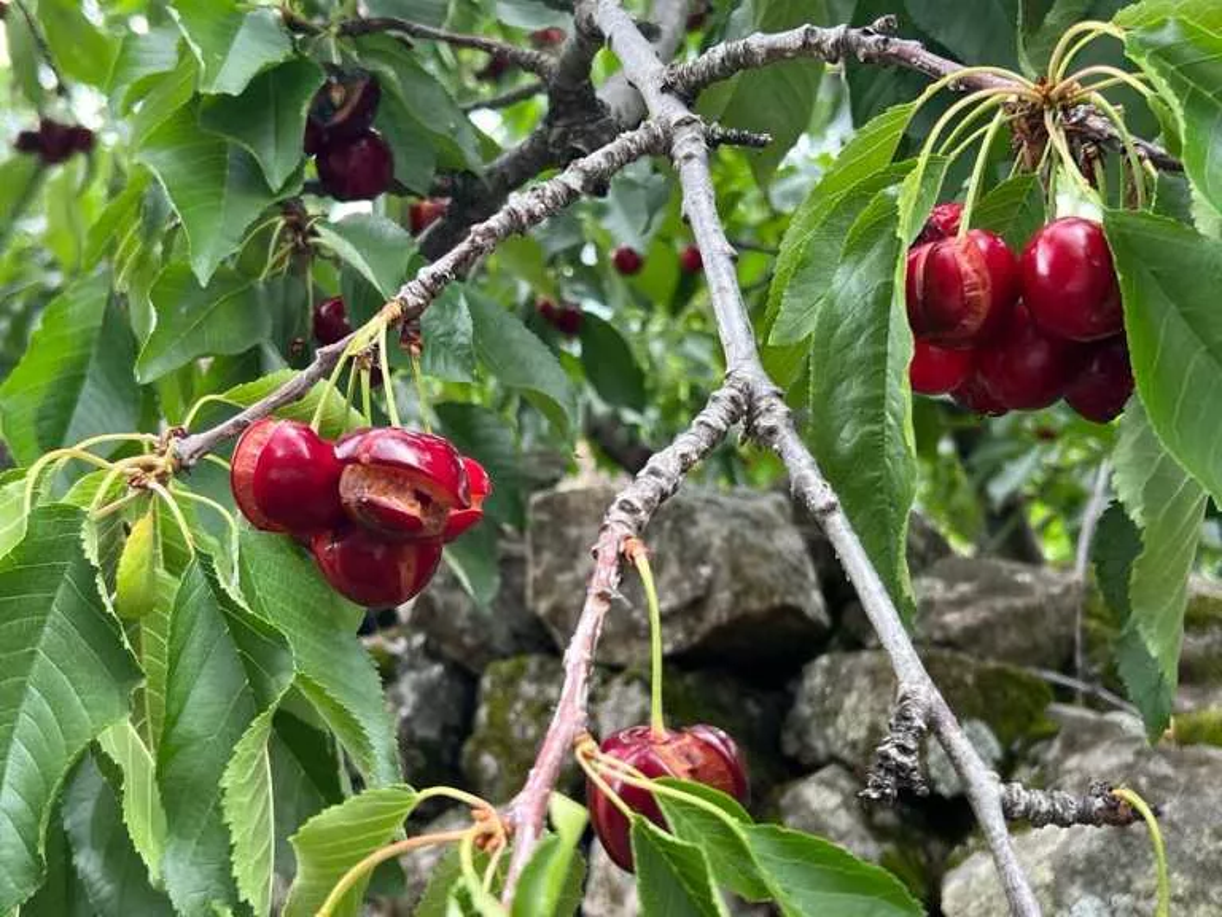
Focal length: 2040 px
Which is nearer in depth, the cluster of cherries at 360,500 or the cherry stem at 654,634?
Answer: Closer: the cherry stem
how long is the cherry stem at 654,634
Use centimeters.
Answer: I'd guess 3.6 cm.
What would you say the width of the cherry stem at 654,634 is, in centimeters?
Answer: I'd estimate 0.2 cm.
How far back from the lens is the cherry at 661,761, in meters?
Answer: Its depth is about 0.390 m.
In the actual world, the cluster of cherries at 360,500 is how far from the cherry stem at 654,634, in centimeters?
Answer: Roughly 9.3 cm in a straight line.
